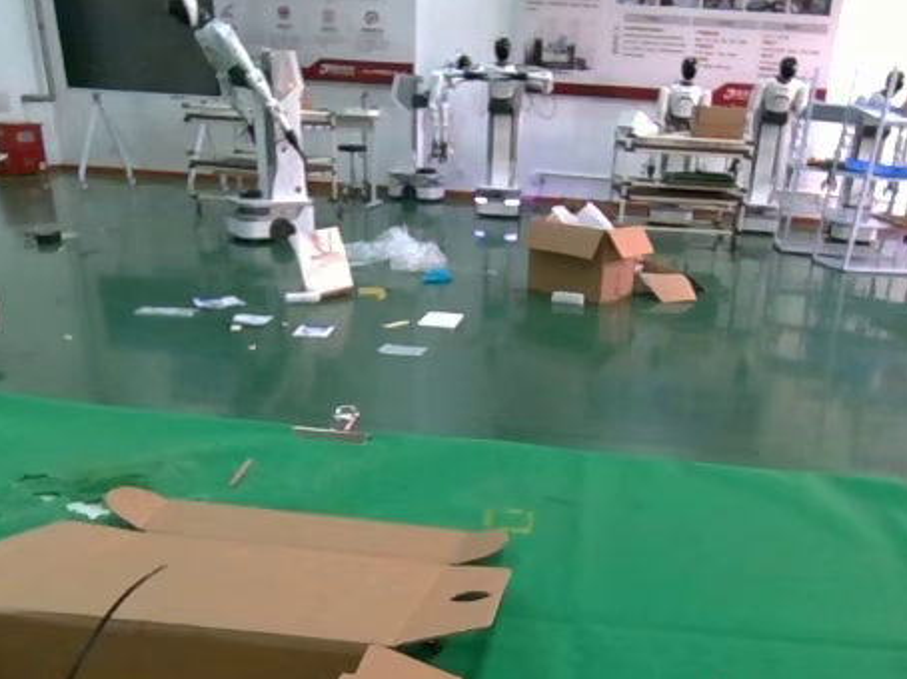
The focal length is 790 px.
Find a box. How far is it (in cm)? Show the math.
Location: (582, 260)
Opposite edges: (530, 258), (635, 266)
Apparent size = sqrt((635 - 530)^2 + (266 - 258)^2) = 105 px
True size: about 56.0 cm
Distance = focal length * true size / apparent size = 790 * 56.0 / 105 = 421.3 cm
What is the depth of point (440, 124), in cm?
563.6
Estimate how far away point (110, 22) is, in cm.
533.4
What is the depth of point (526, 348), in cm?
337.9
